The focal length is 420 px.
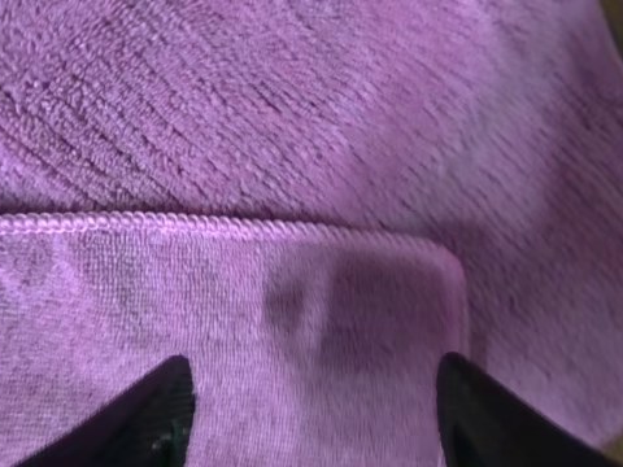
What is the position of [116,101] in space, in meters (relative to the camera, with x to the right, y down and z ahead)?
(-0.055, -0.037, 0.117)

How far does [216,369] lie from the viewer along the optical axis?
0.133 metres

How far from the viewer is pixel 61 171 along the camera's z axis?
0.388 feet

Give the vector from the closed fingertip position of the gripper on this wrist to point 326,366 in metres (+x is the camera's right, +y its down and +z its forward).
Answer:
(0.006, 0.008, 0.041)

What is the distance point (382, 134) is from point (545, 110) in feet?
0.160

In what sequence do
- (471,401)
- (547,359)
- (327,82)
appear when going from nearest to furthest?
(471,401) < (327,82) < (547,359)

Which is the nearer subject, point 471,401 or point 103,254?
point 471,401

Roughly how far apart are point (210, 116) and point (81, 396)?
0.098m

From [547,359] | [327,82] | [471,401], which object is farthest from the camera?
[547,359]

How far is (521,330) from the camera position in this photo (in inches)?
5.38

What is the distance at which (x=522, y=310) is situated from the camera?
13.5cm

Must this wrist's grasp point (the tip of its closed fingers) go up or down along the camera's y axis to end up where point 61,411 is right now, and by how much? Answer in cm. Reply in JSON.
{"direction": "down", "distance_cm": 2.3}

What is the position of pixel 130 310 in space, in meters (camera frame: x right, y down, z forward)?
(-0.055, 0.024, 0.128)

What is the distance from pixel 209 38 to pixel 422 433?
0.141 m

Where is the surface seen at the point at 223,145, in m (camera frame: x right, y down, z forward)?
(-0.025, -0.025, 0.119)

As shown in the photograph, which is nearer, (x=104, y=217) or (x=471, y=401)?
(x=471, y=401)

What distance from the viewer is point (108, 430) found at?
62mm

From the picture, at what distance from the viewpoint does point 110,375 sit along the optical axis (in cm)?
13.2

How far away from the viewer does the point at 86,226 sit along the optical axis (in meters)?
0.122

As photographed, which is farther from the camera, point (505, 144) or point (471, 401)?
point (505, 144)

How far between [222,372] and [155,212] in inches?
2.15

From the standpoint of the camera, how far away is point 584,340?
139mm

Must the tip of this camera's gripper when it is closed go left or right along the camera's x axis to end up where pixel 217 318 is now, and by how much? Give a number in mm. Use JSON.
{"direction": "left", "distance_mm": 28}

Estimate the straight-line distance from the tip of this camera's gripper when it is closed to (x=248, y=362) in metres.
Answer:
0.044

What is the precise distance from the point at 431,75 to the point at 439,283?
0.202 ft

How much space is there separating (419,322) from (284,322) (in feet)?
0.139

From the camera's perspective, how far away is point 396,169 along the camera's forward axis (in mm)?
124
